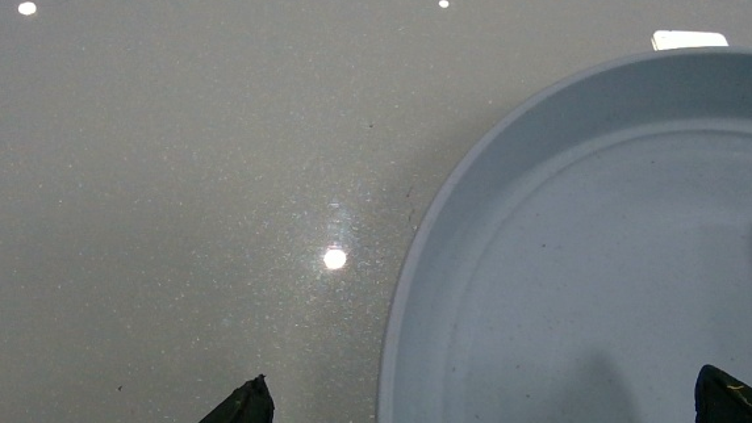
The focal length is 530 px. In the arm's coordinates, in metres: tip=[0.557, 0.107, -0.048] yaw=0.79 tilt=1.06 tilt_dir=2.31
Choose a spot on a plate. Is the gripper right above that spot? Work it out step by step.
Plate: pixel (618, 241)
Spot straight below the gripper: (454, 396)
Gap right in the image: about 0.046 m
Gap up in the image: about 0.044 m
Image right, in the arm's axes = (cos(yaw), sin(yaw)) = (cos(0.79), sin(0.79)) = (0.704, 0.710)
Image up, in the arm's axes = (-sin(yaw), cos(yaw)) = (-0.710, 0.704)
Move = gap right * image right + gap up * image up = 0.046 * (0.704, 0.710) + 0.044 * (-0.710, 0.704) = (0.001, 0.064) m
New position = tip + move = (0.557, 0.107) + (0.001, 0.064) = (0.558, 0.171) m
Length of the move = sqrt(0.001^2 + 0.064^2) = 0.064 m
Lined up (within 0.02 m)? 0.064 >= 0.02, so no
